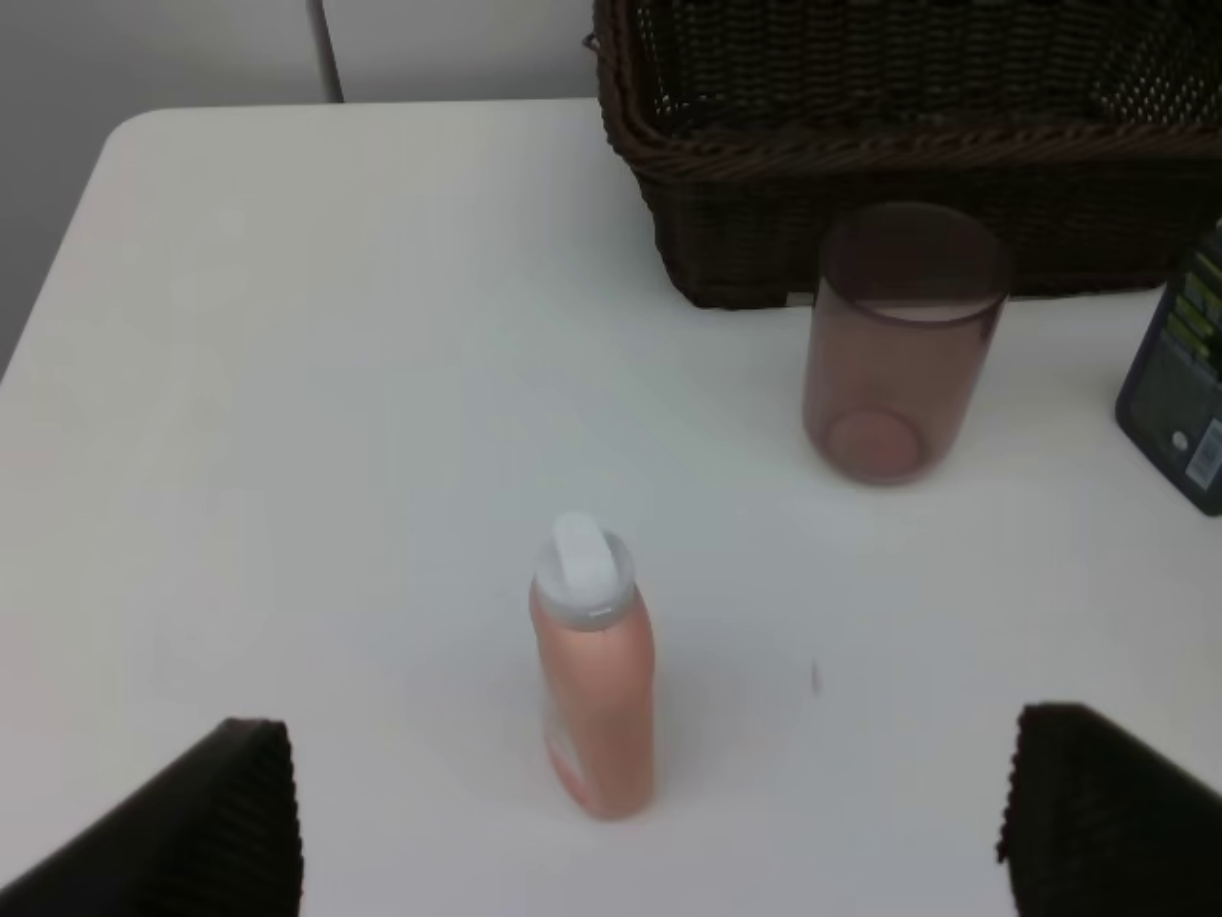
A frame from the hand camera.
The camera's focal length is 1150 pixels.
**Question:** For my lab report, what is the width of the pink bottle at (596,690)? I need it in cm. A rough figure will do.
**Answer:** 3 centimetres

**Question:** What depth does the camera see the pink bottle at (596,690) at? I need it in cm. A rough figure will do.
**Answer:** 32 centimetres

